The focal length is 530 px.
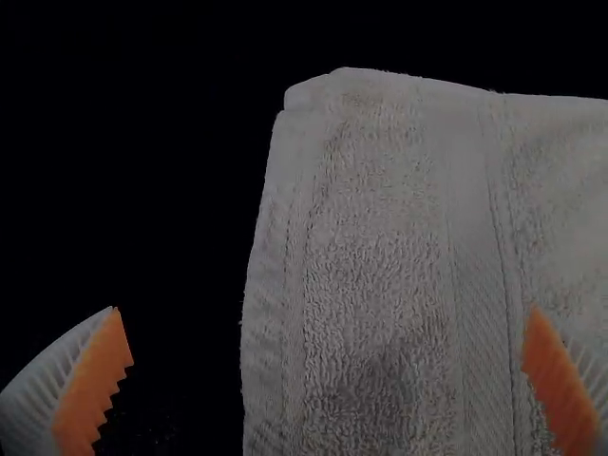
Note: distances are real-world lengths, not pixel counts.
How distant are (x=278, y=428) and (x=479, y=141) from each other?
0.412 feet

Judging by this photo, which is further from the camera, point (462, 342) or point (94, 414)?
point (462, 342)

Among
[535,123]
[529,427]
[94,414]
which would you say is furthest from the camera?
[535,123]

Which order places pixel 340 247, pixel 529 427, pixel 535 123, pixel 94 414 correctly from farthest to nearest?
pixel 535 123 > pixel 340 247 > pixel 529 427 > pixel 94 414

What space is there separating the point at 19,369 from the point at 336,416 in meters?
0.11

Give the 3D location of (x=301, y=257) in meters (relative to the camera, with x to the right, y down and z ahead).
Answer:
(-0.010, 0.007, 0.168)

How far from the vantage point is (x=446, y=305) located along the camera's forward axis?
162 millimetres

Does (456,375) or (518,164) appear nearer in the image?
(456,375)

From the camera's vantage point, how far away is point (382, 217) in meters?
0.17

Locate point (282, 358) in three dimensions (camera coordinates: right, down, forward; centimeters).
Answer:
(-1.5, 3.6, 15.4)

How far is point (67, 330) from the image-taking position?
0.510ft

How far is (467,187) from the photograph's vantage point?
0.18 meters

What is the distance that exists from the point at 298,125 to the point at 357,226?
45 mm

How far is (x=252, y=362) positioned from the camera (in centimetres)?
15.3

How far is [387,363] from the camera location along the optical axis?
154 mm

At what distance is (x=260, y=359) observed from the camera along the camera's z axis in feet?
0.50

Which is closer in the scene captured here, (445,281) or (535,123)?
(445,281)

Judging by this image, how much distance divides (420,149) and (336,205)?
39 mm

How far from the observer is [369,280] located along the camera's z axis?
0.16 metres

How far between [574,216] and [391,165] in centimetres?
7.2

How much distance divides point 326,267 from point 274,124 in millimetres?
61

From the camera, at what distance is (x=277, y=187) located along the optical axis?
0.18 meters

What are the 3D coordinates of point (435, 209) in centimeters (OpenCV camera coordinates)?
(3.5, -1.0, 17.6)
